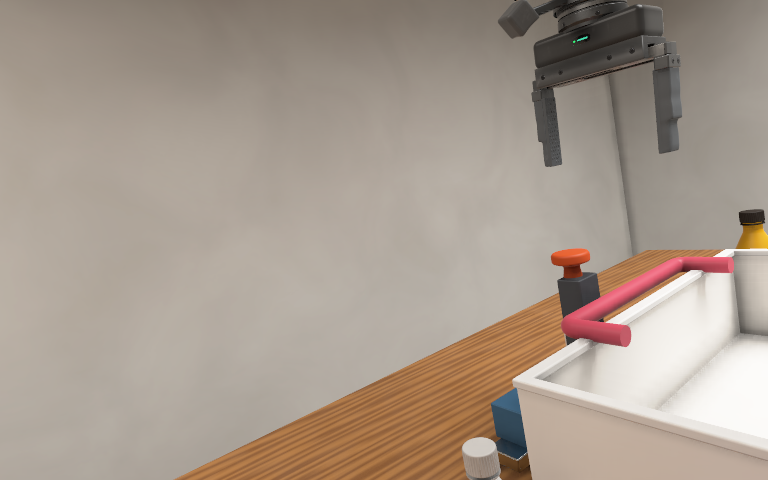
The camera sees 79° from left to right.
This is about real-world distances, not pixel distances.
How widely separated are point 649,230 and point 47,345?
2.288m

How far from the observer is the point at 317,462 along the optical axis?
0.560 m

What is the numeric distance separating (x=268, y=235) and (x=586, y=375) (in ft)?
2.963

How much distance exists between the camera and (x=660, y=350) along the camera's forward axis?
526 millimetres

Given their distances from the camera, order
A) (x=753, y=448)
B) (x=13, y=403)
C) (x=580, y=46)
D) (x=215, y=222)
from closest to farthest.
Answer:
(x=753, y=448), (x=580, y=46), (x=13, y=403), (x=215, y=222)

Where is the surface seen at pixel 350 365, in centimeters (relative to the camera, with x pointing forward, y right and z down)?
(132.0, -9.5, 35.6)

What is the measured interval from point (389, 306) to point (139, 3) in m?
0.987

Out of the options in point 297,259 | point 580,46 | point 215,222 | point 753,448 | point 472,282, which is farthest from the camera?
point 472,282

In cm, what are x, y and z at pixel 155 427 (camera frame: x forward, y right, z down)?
(102.6, -50.4, 41.4)

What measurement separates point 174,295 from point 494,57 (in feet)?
4.439

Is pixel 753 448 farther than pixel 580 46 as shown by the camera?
No

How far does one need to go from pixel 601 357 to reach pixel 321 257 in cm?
90.7

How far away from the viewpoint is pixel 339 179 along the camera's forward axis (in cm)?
131.3

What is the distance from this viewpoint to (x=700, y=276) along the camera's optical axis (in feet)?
1.915

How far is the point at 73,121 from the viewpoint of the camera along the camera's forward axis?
95.2cm

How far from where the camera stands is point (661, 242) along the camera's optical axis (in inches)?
84.04

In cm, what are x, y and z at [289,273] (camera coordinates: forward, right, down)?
(121.8, -24.8, 8.8)

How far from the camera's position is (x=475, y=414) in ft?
1.970

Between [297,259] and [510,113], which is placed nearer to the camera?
[297,259]

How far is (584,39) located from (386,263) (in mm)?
1009

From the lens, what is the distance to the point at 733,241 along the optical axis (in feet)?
6.264

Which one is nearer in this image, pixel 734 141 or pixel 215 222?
pixel 215 222

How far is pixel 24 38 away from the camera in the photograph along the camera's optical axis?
908 mm
